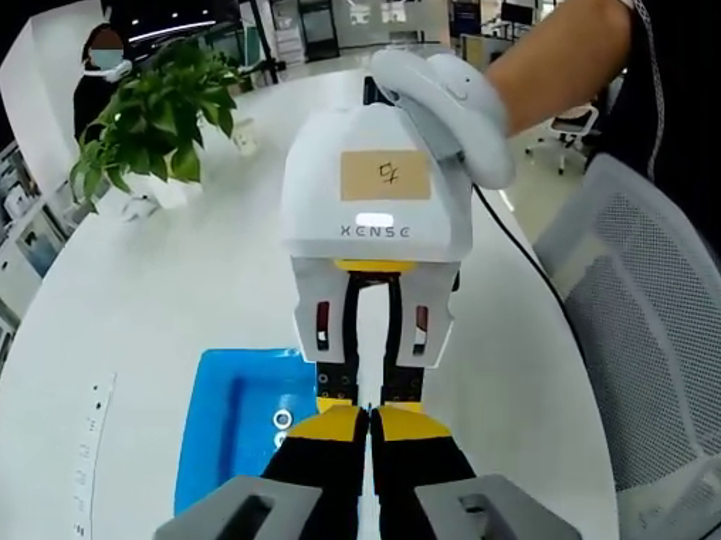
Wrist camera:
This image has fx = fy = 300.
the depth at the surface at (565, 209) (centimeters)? 29.9 cm
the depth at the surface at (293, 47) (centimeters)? 455.3 cm
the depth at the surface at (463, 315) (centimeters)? 30.0 cm
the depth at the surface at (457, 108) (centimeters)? 7.5 cm
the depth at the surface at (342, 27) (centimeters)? 420.8 cm
